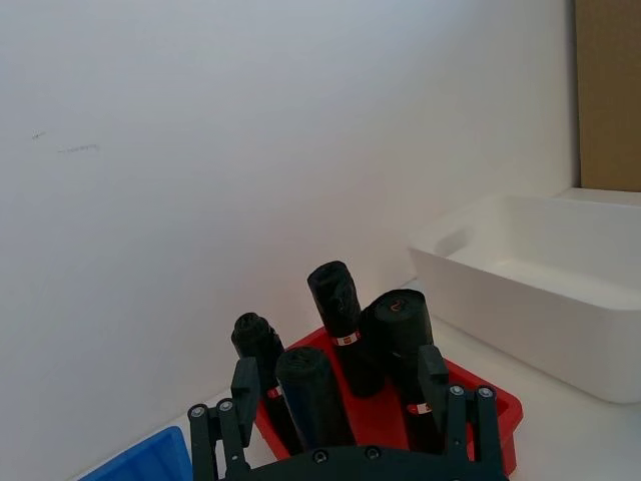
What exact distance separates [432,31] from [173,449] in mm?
650

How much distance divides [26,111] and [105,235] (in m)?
0.14

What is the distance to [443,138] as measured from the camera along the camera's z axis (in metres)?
0.65

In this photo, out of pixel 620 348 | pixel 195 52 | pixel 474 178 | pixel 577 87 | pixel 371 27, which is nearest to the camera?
pixel 620 348

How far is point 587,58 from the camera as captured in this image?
2.383 feet

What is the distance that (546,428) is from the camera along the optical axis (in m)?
0.36

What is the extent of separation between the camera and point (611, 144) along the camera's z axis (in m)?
0.73

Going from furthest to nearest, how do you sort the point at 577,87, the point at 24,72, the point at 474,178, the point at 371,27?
the point at 577,87 → the point at 474,178 → the point at 371,27 → the point at 24,72

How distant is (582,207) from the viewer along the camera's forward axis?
1.613 feet

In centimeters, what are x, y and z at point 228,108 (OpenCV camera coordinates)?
(-11.4, -15.3, 47.9)

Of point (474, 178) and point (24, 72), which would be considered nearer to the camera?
point (24, 72)

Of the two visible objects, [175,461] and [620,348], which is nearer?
[620,348]

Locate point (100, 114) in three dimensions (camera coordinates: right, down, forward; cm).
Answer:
(-23.6, -12.8, 41.7)

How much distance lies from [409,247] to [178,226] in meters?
0.29

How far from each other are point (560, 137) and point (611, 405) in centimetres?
60.1

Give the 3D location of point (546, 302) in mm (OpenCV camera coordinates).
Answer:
(206, 62, 360)

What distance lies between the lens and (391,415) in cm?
41.9

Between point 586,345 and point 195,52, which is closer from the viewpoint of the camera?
point 586,345

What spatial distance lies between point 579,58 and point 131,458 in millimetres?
939

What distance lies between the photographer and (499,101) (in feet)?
2.28

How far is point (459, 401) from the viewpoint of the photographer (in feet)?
0.50

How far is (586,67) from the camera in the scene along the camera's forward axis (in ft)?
2.40

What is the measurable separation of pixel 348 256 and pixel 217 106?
278mm
